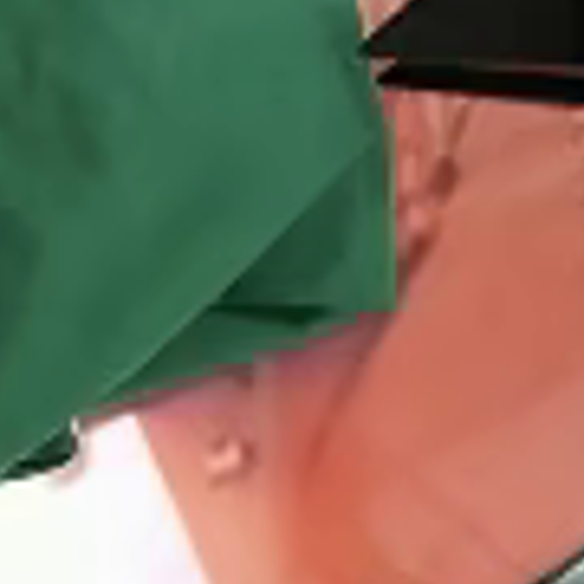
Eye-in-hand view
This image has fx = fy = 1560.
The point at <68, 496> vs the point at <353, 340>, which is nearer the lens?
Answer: Comparing how far the point at <68, 496> and the point at <353, 340> are from the camera, the nearer is the point at <68, 496>.
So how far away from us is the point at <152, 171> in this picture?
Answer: The distance between the lens and the point at <152, 171> is 0.454 meters.
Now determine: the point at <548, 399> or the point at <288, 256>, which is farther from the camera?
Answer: Out of the point at <548, 399> and the point at <288, 256>, the one further from the camera is the point at <548, 399>.
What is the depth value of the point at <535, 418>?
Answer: In camera coordinates, the point at <535, 418> has a depth of 0.624 meters.
